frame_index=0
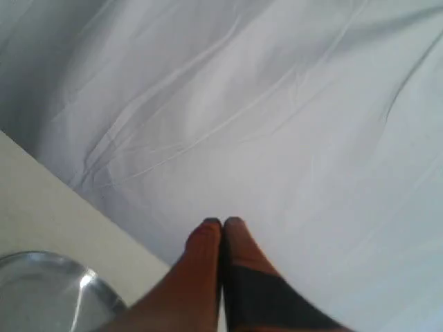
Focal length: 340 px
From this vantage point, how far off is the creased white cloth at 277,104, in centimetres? 85.6 centimetres
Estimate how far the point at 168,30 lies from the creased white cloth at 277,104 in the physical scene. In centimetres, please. 31.5 centimetres
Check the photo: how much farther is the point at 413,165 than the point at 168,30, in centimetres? 13.3 centimetres
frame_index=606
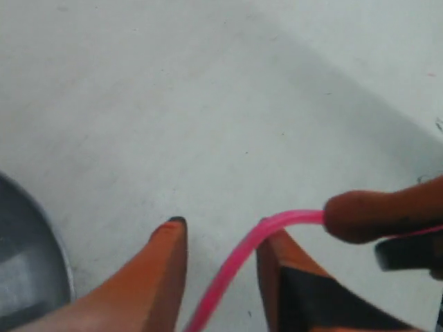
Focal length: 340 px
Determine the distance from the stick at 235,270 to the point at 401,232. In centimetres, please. 18.8 centimetres
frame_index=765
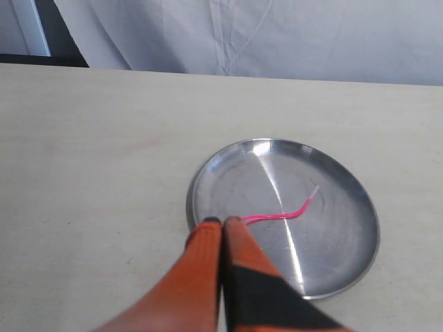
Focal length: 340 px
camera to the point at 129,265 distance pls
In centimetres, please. 41.3 centimetres
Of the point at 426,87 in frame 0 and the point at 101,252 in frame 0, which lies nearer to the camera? the point at 101,252 in frame 0
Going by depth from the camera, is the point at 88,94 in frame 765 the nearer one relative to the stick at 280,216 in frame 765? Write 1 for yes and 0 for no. 0
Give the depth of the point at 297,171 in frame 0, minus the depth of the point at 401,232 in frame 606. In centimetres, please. 80.3 centimetres
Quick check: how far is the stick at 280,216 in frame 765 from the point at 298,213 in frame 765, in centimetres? 2.7 centimetres
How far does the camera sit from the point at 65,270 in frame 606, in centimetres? 24.4 centimetres
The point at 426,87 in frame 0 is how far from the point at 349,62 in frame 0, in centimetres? 22.1 centimetres
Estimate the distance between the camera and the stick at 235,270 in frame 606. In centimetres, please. 26.5 centimetres
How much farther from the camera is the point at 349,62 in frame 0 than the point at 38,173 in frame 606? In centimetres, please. 58.8 centimetres
